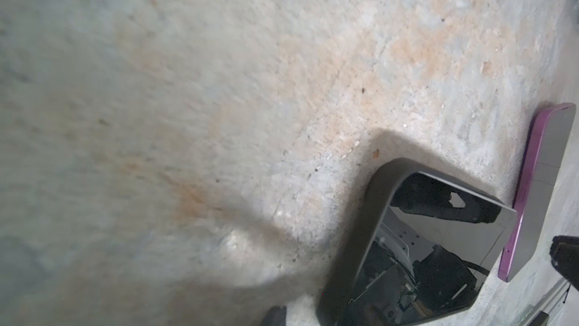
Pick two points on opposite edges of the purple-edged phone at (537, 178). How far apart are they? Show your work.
Physical span ≈ 14.8 cm
Edge pixels: (510, 279), (557, 104)
Span in pixels = √((557 - 510)² + (279 - 104)²) = 181 px
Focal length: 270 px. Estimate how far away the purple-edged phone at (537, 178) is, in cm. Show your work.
Distance from the camera = focal length · physical span / span in pixels = 270 · 14.8 / 181 = 22.1 cm
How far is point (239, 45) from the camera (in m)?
0.068
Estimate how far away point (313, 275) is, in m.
0.103
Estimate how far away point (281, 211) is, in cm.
8.7
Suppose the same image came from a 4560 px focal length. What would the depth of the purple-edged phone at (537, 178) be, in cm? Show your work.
Distance from the camera = focal length · physical span / span in pixels = 4560 · 14.8 / 181 = 372.9 cm
